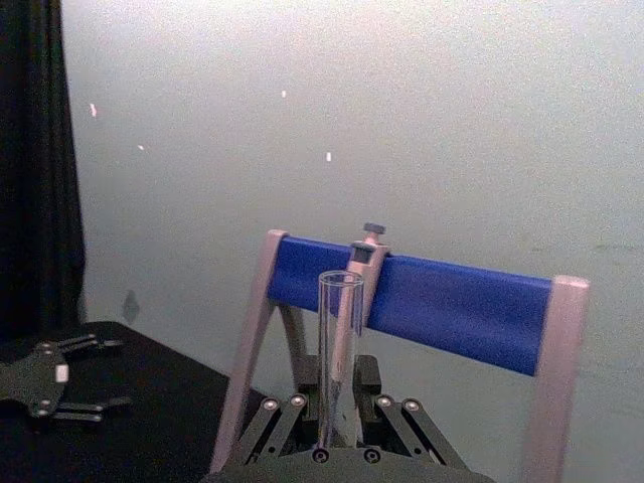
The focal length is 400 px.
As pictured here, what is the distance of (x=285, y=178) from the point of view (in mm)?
559

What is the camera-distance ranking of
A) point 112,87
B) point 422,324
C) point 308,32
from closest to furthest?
point 422,324
point 308,32
point 112,87

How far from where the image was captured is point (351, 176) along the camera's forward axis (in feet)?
1.623

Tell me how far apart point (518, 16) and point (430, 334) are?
309mm

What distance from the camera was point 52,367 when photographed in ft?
1.214

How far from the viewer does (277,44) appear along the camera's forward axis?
0.545 m

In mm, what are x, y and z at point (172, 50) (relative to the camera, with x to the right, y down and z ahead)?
(-254, -331, 680)

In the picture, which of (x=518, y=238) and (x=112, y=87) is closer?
(x=518, y=238)

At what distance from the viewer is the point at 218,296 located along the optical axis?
0.668 metres

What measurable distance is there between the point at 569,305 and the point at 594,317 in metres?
0.127

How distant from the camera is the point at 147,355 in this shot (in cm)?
71.7

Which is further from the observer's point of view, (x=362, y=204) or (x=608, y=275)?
(x=362, y=204)

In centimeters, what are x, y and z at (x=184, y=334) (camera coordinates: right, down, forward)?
(-25.1, 17.3, 73.6)

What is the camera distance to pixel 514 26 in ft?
1.229

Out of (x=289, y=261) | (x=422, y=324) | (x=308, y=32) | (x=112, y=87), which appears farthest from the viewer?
(x=112, y=87)

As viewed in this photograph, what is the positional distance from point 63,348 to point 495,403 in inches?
17.72

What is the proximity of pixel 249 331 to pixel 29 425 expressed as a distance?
0.202m

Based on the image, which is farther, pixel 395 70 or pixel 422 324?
pixel 395 70

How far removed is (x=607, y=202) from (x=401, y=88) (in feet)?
0.770

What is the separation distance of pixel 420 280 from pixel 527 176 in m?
0.156

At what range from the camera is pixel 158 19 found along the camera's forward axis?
69.5 centimetres

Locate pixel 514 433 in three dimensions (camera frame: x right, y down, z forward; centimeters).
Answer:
(20.3, 19.9, 40.8)

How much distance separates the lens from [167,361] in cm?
70.0
